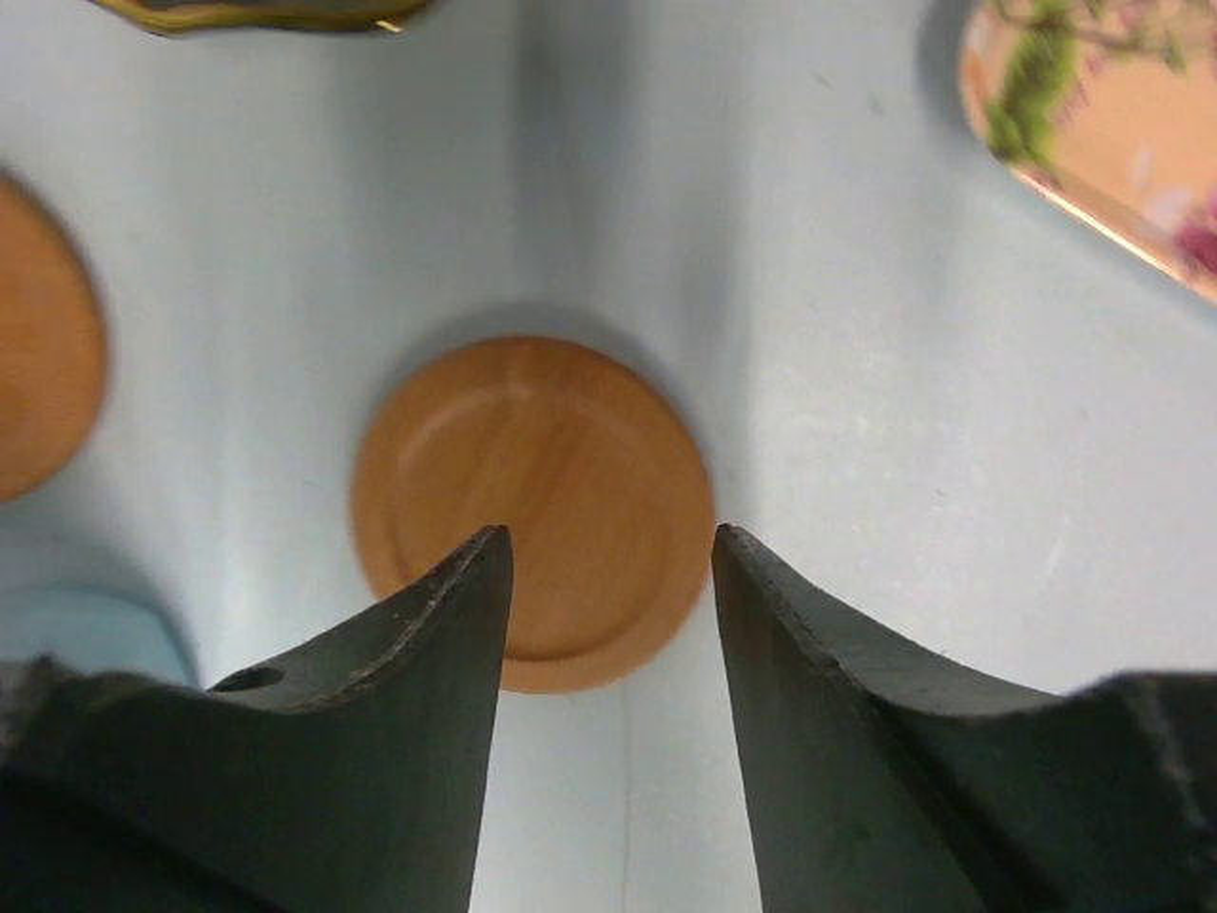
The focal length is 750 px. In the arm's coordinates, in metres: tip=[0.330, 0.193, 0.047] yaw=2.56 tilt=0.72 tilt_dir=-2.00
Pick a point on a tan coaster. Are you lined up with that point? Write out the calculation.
Tan coaster: pixel (535, 436)
Going straight down, the gripper lands at: (627, 512)
Offset right in the picture ≈ -0.021 m
Offset up in the picture ≈ 0.017 m
Picture right, in the arm's axes = (cos(yaw), sin(yaw)) = (cos(2.56), sin(2.56)) = (-0.836, 0.549)
Picture up, in the arm's axes = (-sin(yaw), cos(yaw)) = (-0.549, -0.836)
Move = offset right × picture right + offset up × picture up = -0.021 × (-0.836, 0.549) + 0.017 × (-0.549, -0.836) = (0.008, -0.026) m
Target = tip + move = (0.330, 0.193) + (0.008, -0.026) = (0.338, 0.167) m
Distance to move = √(0.008² + (-0.026)²) = 0.027 m
Lined up (within 0.02 m)? 0.027 ≥ 0.02, so no
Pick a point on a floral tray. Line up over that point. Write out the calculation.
Floral tray: pixel (1088, 94)
Going straight down, the gripper lands at: (627, 512)
Offset right in the picture ≈ 0.093 m
Offset up in the picture ≈ 0.088 m
Picture right, in the arm's axes = (cos(yaw), sin(yaw)) = (cos(2.56), sin(2.56)) = (-0.836, 0.549)
Picture up, in the arm's axes = (-sin(yaw), cos(yaw)) = (-0.549, -0.836)
Move = offset right × picture right + offset up × picture up = 0.093 × (-0.836, 0.549) + 0.088 × (-0.549, -0.836) = (-0.126, -0.023) m
Target = tip + move = (0.330, 0.193) + (-0.126, -0.023) = (0.204, 0.170) m
Distance to move = √((-0.126)² + (-0.023)²) = 0.128 m
Lined up before moving (within 0.02 m)? 0.128 ≥ 0.02, so no
